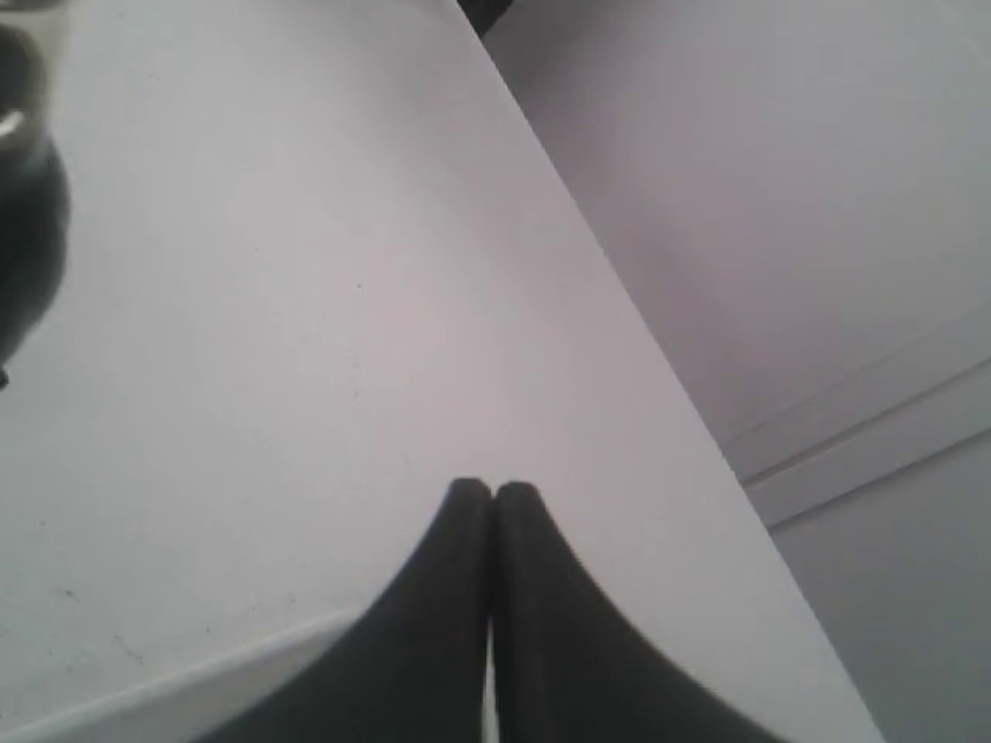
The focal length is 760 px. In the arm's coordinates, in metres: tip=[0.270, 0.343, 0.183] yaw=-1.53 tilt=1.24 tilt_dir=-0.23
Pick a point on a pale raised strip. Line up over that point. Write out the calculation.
Pale raised strip: at (174, 681)
Going straight down, the gripper lands: below the image
Error right in the image ≈ 0.015 m
Error up in the image ≈ 0.039 m
Image right, in the arm's axes = (cos(yaw), sin(yaw)) = (cos(-1.53), sin(-1.53)) = (0.041, -0.999)
Image up, in the arm's axes = (-sin(yaw), cos(yaw)) = (0.999, 0.041)
Move = error right * image right + error up * image up = 0.015 * (0.041, -0.999) + 0.039 * (0.999, 0.041) = (0.040, -0.013) m
Target = tip + move = (0.270, 0.343) + (0.040, -0.013) = (0.310, 0.330) m
Distance to move = sqrt(0.040^2 + (-0.013)^2) = 0.042 m
Already lined up (within 0.02 m)? 0.042 >= 0.02, so no
